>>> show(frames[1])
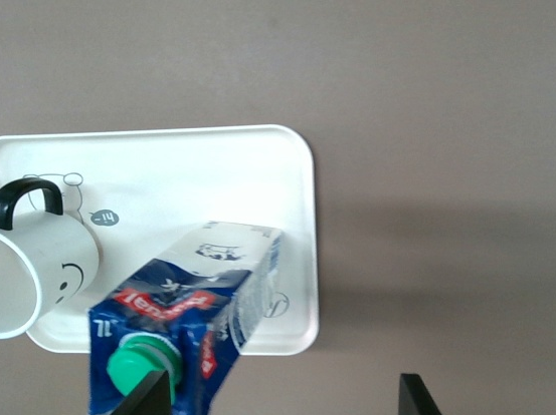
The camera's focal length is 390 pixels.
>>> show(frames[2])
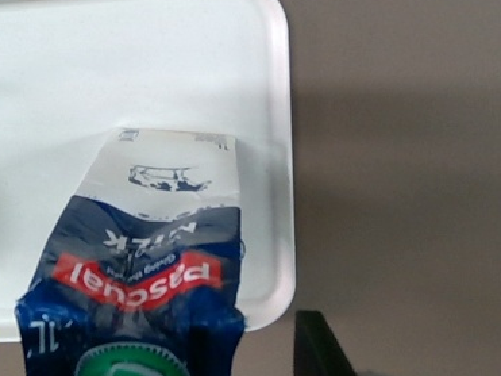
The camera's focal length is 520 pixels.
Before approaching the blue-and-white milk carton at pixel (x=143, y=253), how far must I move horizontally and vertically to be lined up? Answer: left by 1 mm and up by 17 mm
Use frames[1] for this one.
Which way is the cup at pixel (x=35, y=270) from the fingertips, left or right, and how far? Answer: left by 202 mm
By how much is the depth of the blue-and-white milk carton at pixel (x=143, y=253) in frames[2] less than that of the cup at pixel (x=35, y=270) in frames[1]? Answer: 118 mm
